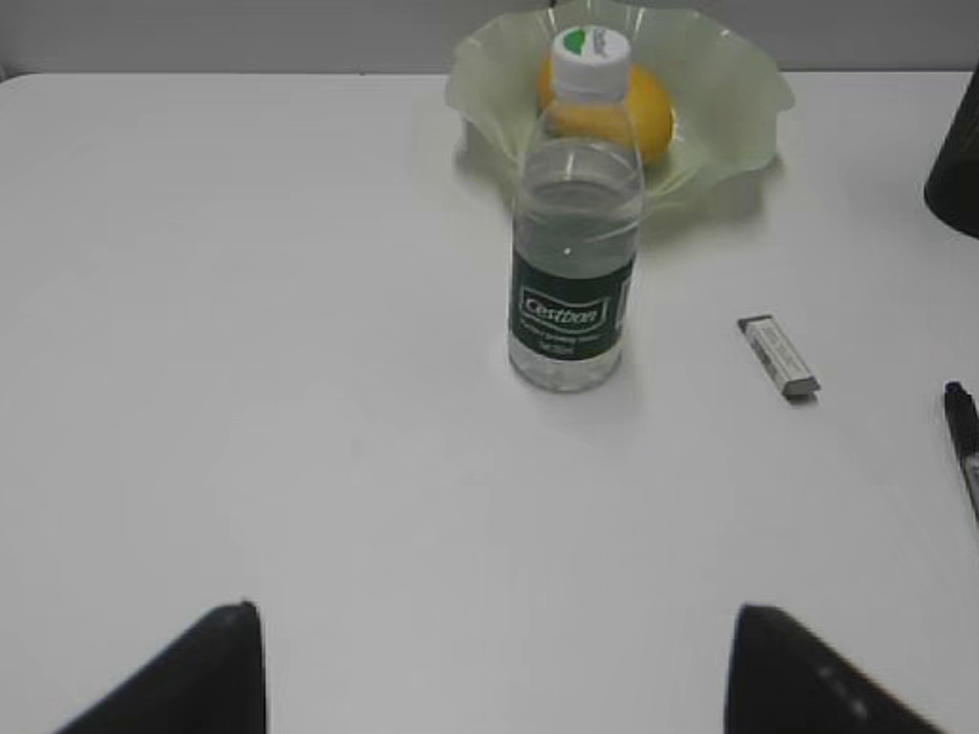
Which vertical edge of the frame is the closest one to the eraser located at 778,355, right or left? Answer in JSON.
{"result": "right"}
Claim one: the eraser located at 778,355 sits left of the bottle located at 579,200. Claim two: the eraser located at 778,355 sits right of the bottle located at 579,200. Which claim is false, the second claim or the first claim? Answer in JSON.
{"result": "the first claim"}
